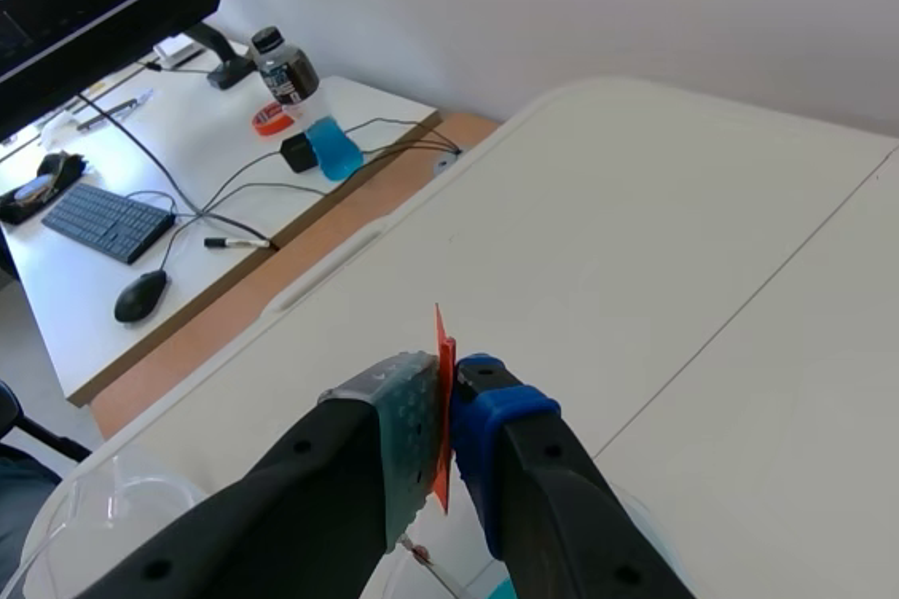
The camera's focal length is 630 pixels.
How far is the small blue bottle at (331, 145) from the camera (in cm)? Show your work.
Actual size ≈ 8.7 cm
Edges: (315, 122), (350, 173)
Size in pixels = √((350 − 315)² + (173 − 122)²) = 62 px
Distance from the camera = focal length × actual size ÷ size in pixels = 630 × 8.7 ÷ 62 = 88.4 cm
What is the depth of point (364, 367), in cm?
38.8
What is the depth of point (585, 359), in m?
0.342
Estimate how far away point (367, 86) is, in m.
1.137
